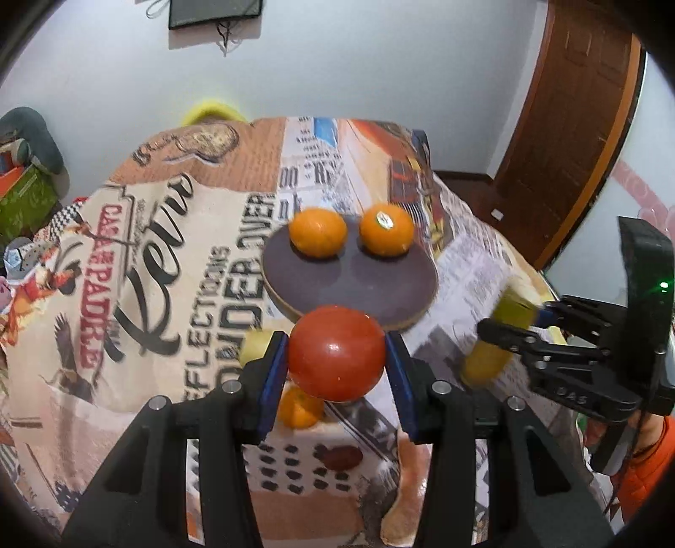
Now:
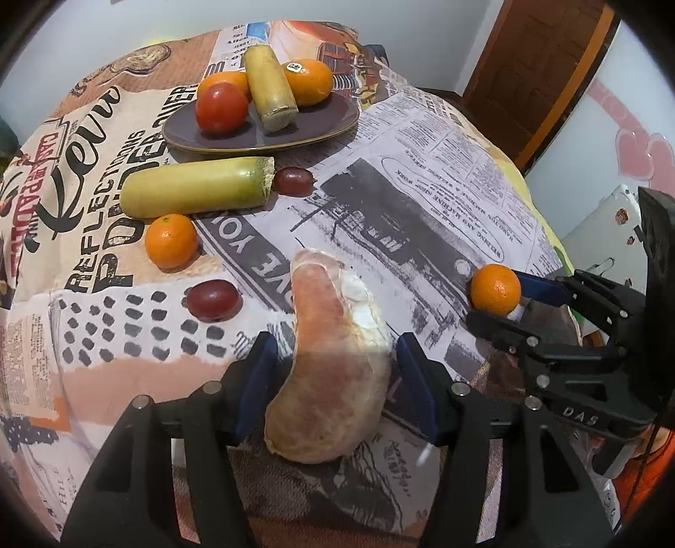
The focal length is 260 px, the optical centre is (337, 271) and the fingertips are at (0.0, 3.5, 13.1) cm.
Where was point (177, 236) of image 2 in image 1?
[308, 410]
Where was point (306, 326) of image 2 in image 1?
[409, 474]
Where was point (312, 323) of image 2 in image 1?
[413, 472]
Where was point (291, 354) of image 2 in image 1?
[396, 488]
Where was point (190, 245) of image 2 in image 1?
[318, 414]
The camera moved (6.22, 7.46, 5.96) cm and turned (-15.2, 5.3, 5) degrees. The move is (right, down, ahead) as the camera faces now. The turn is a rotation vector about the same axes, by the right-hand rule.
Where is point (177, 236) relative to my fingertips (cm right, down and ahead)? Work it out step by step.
Match in image 1: (308, 410)
Lens distortion: too large to triangulate
Estimated depth ~ 12.3 cm
Right of the camera ~ -8.9 cm
Down from the camera ~ -1.9 cm
From the fingertips = (right, down, depth) - fingertips = (-8.9, -1.9, 12.3) - (0.0, 3.5, 13.1) = (-8.9, -5.4, -0.8) cm
Between the fingers? no
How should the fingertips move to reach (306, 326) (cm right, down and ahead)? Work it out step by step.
Match in image 1: (409, 474)
Lens distortion: too large to triangulate
Estimated depth ~ 11.9 cm
Right of the camera = (x - centre x) * depth / focal length = (306 - 337) * 11.9 / 260 = -1.4 cm
Down from the camera = (y - centre y) * depth / focal length = (326 - 271) * 11.9 / 260 = 2.5 cm
From the fingertips = (right, down, depth) - fingertips = (-1.4, 2.5, 11.9) - (0.0, 3.5, 13.1) = (-1.4, -1.0, -1.2) cm
Between the fingers? maybe
